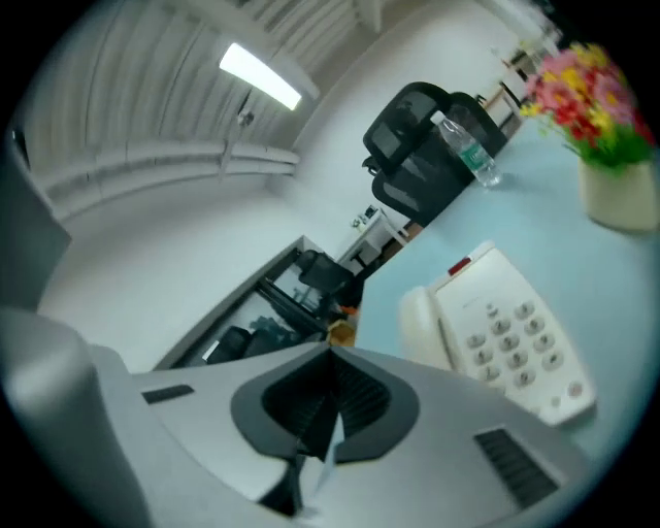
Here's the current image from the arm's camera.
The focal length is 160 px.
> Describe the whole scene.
A tilted wide-angle view shows a grey gripper in front of a light blue table holding a white telephone, a clear plastic bottle and a pot of colorful flowers. Black mesh office chairs stand beyond the table. The room has white walls and a lit ceiling light.
> Depth to the point at column 422, row 224, please. Round it. Reply in plain English.
The camera is 0.5 meters from the point at column 422, row 224.
> Depth of the handset at column 424, row 319 from the viewer? Round it. Reply in plain English.
Its depth is about 0.2 meters.
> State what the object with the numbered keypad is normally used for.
Making and receiving phone calls.
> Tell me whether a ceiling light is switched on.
Yes, it is lit.
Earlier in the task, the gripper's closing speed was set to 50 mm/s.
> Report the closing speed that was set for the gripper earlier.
50 mm/s
